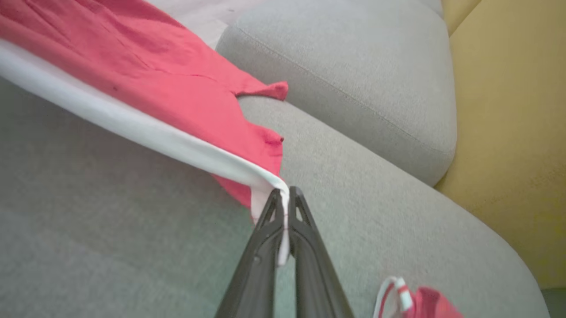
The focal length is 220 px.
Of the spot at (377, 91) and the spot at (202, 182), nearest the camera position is the spot at (202, 182).
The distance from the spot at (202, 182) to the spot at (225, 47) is 385 mm.
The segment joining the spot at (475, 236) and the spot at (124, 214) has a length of 397 mm.
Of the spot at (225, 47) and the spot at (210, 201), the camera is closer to the spot at (210, 201).
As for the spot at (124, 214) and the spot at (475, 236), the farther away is the spot at (475, 236).
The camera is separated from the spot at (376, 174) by 276 mm.
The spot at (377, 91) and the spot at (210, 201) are 408 mm apart.
